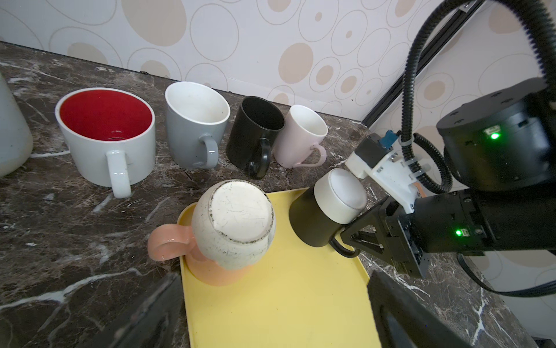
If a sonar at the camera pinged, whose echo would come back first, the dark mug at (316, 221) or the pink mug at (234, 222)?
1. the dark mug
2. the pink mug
2
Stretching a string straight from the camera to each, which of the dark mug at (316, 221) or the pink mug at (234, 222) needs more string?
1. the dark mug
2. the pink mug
1
